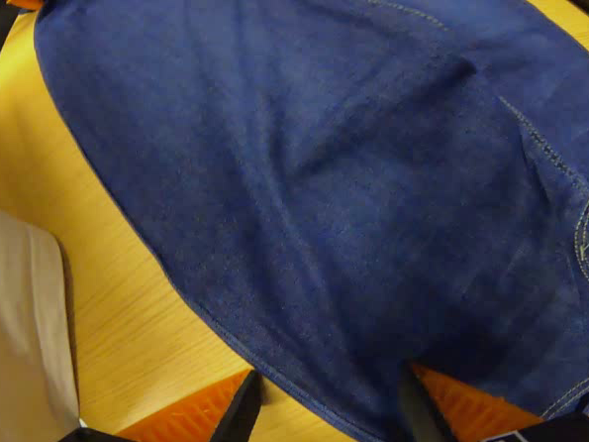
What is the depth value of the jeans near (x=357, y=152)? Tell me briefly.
Looking through the camera, the jeans near (x=357, y=152) is about 13.4 cm away.

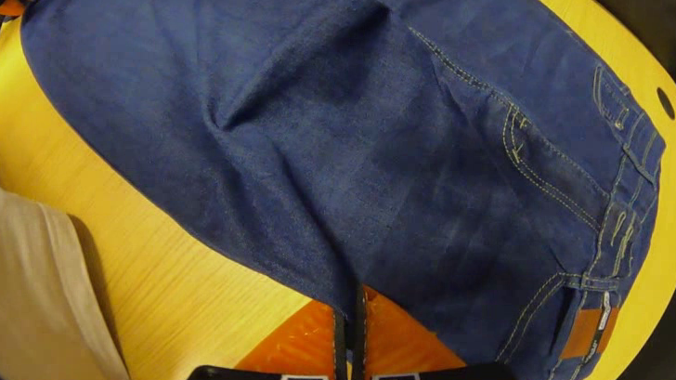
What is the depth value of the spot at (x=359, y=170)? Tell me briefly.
Looking through the camera, the spot at (x=359, y=170) is about 14.9 cm away.

